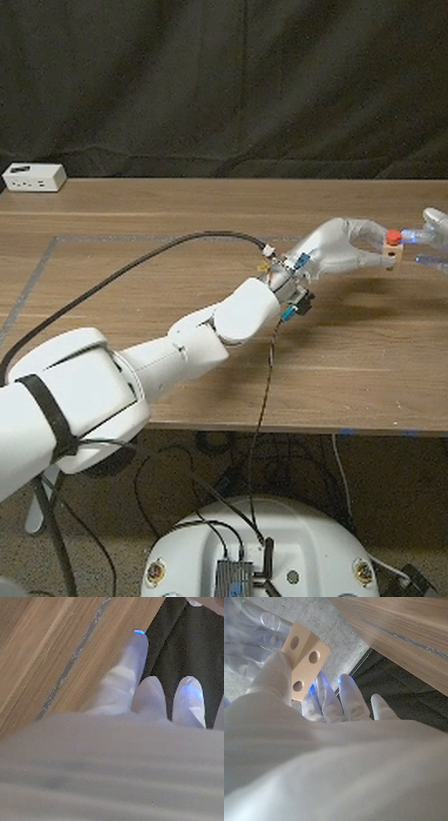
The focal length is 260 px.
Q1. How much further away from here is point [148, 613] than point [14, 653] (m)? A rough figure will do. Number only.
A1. 0.27

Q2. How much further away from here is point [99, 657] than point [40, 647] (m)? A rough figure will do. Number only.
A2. 0.16

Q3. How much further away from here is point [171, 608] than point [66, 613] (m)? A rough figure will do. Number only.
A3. 0.28

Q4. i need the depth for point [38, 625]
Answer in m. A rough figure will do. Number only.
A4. 0.34

